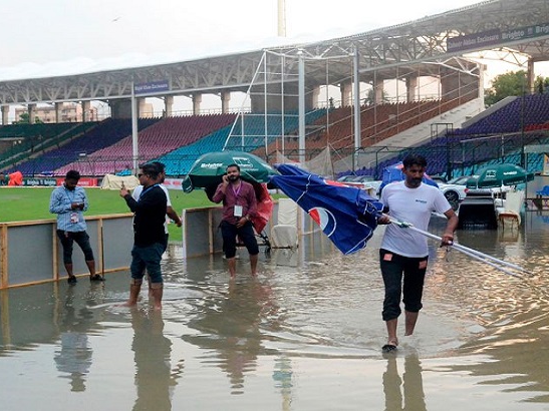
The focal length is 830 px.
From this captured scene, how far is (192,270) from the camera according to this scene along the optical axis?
13.2m

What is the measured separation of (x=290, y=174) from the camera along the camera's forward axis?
9.15 metres

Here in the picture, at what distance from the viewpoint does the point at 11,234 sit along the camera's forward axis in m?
11.4

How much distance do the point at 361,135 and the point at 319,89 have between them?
35.3 ft

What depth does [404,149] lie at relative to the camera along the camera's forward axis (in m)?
43.7

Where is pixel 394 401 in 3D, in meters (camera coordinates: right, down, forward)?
(0.83, 1.36, 5.80)

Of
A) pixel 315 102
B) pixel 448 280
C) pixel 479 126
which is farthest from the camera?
pixel 315 102

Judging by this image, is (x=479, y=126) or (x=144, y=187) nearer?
(x=144, y=187)

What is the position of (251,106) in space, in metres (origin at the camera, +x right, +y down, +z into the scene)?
(-1.63, -6.98, 58.88)

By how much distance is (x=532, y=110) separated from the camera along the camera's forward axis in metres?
50.3

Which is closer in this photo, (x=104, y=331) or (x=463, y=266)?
(x=104, y=331)

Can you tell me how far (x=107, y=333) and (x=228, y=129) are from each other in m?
56.9

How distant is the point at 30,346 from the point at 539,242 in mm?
12235

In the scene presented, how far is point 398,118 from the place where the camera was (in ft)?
187

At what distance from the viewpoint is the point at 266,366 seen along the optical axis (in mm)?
6793

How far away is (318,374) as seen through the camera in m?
6.50

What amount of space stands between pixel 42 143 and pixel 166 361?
71492 mm

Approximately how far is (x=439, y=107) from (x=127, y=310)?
49358mm

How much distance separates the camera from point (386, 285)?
7.34 metres

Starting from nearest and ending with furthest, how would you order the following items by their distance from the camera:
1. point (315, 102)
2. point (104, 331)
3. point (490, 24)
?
point (104, 331)
point (490, 24)
point (315, 102)

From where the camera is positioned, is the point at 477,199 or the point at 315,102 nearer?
the point at 477,199

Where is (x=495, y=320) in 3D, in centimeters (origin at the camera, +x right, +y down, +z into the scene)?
(228, 119, 868)

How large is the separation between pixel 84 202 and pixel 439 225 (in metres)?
13.3
